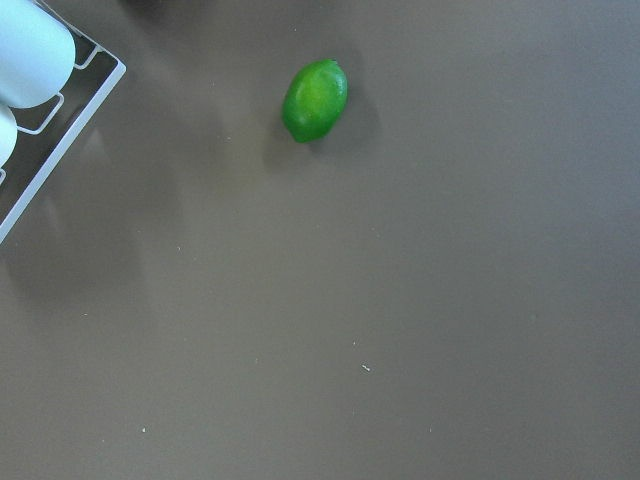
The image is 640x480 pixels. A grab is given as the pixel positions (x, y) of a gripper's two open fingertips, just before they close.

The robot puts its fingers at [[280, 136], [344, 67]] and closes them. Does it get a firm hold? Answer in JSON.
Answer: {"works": true}

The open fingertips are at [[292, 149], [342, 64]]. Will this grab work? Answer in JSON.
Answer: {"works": true}

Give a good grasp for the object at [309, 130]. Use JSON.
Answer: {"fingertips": [[284, 82], [346, 128]]}

